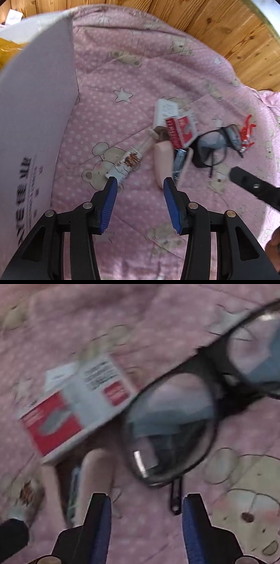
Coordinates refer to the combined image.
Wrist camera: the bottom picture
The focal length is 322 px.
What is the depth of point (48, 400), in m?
0.19
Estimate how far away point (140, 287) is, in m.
0.21
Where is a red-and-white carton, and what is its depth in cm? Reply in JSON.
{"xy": [76, 409], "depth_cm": 18.5}
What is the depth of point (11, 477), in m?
0.25
